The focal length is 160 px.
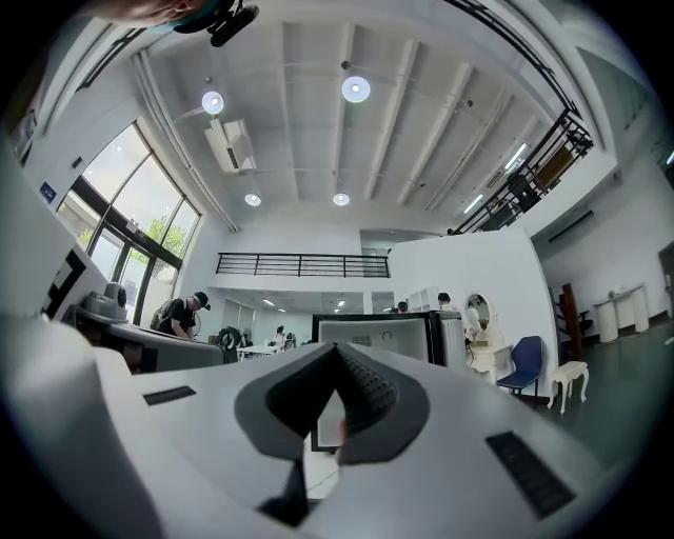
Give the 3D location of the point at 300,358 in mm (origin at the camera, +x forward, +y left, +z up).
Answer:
(81, 21, -52)

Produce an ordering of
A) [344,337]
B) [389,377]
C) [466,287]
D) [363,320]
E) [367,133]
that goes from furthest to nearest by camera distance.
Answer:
[367,133] → [466,287] → [344,337] → [363,320] → [389,377]

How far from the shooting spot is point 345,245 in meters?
5.16

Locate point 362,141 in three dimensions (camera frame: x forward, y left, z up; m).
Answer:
(3.797, -0.720, 3.515)

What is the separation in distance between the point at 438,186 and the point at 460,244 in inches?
159.98

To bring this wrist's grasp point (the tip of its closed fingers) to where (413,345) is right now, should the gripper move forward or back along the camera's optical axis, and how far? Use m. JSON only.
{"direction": "forward", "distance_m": 0.435}

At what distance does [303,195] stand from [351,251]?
265.1 centimetres

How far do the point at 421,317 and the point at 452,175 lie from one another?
20.069 ft

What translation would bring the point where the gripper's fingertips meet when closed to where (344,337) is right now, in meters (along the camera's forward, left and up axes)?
(0.550, -0.040, -0.260)

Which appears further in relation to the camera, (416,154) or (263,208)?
(263,208)

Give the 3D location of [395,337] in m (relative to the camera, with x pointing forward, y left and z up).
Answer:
(0.674, -0.269, -0.332)

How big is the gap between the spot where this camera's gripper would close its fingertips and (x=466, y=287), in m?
2.82

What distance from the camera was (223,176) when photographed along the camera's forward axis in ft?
12.88

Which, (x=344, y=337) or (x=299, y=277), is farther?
(x=299, y=277)

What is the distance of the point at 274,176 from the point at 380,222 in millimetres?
3959

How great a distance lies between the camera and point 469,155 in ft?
11.26

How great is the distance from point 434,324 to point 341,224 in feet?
17.19

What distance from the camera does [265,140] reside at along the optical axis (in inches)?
134.87

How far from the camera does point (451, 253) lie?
244.3 centimetres

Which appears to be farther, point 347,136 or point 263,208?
point 263,208

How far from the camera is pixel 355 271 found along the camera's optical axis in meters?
4.90

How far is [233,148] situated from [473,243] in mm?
5141

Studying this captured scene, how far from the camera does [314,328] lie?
476mm

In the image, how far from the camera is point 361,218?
5.60m

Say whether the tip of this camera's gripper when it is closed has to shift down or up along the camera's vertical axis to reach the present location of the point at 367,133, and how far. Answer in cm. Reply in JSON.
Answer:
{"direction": "up", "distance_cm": 368.2}

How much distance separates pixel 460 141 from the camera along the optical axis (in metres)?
3.27

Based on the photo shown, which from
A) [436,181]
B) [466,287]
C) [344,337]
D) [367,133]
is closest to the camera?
[344,337]
